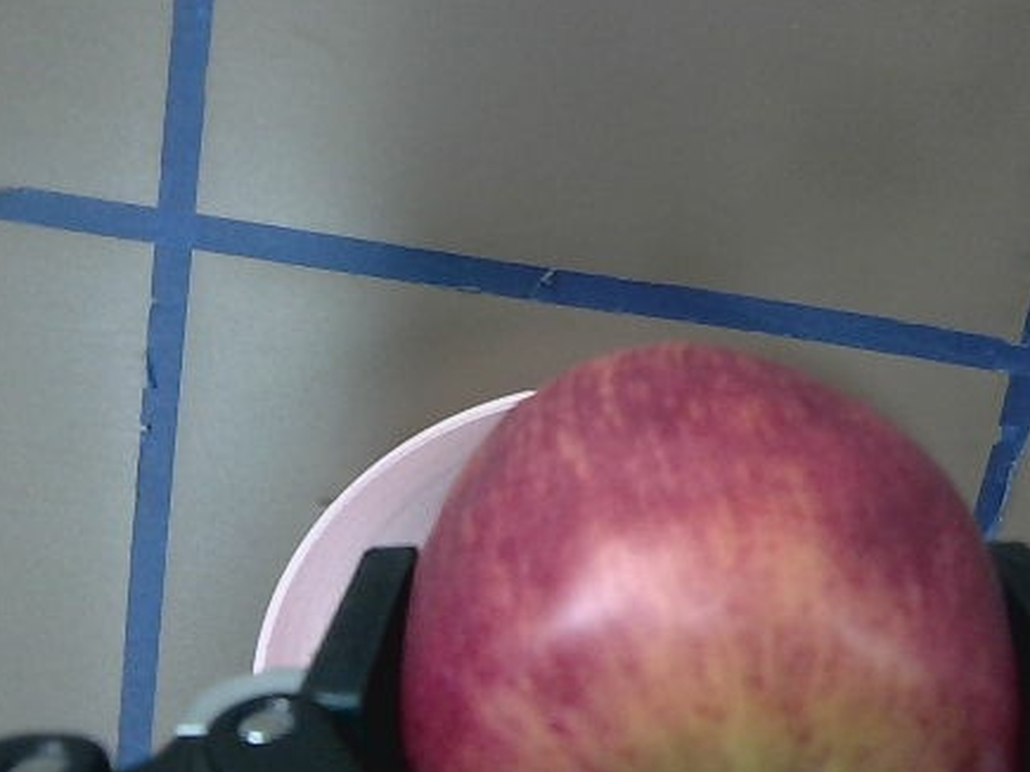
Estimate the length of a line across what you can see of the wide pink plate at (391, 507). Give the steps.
Physical size ≈ 9.4 cm
Opposite edges: (256, 651), (491, 401)
Size in the image = sqrt((491 - 256)^2 + (651 - 401)^2) = 343 px
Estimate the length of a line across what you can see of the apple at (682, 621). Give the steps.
Physical size ≈ 6.8 cm
Opposite edges: (408, 621), (1005, 621)
Size in the image = 1005 - 408 = 597 px
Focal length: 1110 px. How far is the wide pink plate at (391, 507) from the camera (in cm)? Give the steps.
Distance = focal length * physical size / size in the image = 1110 * 9.4 / 343 = 30.4 cm
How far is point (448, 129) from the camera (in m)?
0.292
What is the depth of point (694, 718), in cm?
11.0
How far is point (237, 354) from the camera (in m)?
0.304
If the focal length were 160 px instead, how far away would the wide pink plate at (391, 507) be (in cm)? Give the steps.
Distance = focal length * physical size / size in the image = 160 * 9.4 / 343 = 4.4 cm
